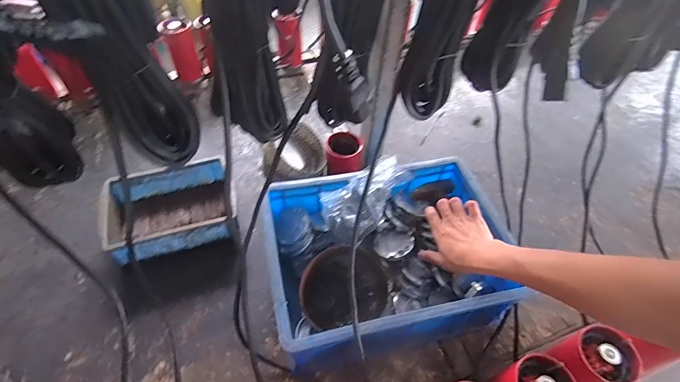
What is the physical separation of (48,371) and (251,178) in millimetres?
502

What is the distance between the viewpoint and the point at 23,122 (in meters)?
0.33

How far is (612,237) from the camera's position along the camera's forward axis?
0.82 meters

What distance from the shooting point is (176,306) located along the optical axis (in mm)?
661

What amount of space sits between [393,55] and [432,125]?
461 millimetres

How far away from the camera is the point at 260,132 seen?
426 mm

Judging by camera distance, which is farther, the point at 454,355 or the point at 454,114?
the point at 454,114

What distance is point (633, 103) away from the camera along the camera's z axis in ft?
3.90

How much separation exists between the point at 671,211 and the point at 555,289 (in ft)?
2.28

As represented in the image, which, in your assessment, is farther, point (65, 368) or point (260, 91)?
point (65, 368)

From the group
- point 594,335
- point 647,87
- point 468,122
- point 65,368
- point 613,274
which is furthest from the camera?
point 647,87

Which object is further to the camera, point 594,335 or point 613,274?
point 594,335

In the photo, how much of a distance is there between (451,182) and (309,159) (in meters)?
0.32

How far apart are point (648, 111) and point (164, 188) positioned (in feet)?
4.69

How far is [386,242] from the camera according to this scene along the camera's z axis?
68.8cm

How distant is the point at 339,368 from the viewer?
598mm

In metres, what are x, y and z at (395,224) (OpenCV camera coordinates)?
(0.105, 0.063, 0.689)

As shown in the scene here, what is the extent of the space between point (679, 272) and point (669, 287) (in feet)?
0.05

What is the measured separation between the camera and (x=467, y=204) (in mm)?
628

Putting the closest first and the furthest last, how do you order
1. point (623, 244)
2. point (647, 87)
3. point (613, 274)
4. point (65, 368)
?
1. point (613, 274)
2. point (65, 368)
3. point (623, 244)
4. point (647, 87)

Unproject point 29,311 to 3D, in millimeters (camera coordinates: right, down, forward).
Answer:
(-554, 215, 645)

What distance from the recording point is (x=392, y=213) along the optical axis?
2.268ft

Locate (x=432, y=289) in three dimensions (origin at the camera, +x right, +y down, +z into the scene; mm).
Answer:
(173, 182, 672)
